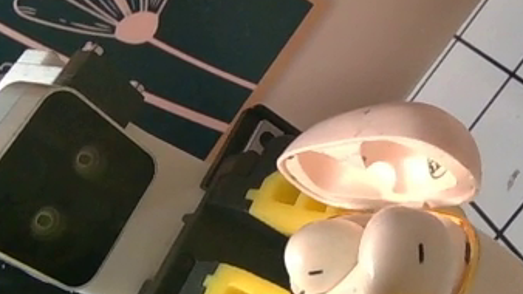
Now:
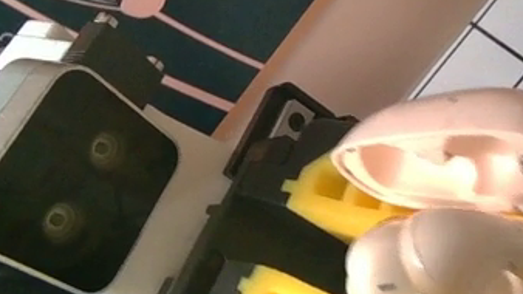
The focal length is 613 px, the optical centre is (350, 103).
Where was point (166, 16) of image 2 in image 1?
[159, 41]
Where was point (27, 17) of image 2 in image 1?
[25, 47]
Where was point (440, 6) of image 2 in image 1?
[426, 22]
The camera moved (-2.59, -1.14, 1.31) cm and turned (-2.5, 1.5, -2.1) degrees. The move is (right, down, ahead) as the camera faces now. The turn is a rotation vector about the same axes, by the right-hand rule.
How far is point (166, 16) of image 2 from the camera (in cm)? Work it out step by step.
Same point in image 1: (159, 41)
Lens distortion: small
Without the rotation = (159, 41) rotated by (2.5, -1.5, 2.1) degrees = (143, 6)
Shift in x = 143 - 166 = -23 px
Pixels from centre = 143 - 350 = -207 px
Depth = (focal length * move right - pixels from centre * move ahead) / shift = (613 * (-2.59) - (-207) * 1.31) / (-23) = (-1587.67 - (-271.17)) / (-23) = -1316.5 / (-23) = 57.2 cm
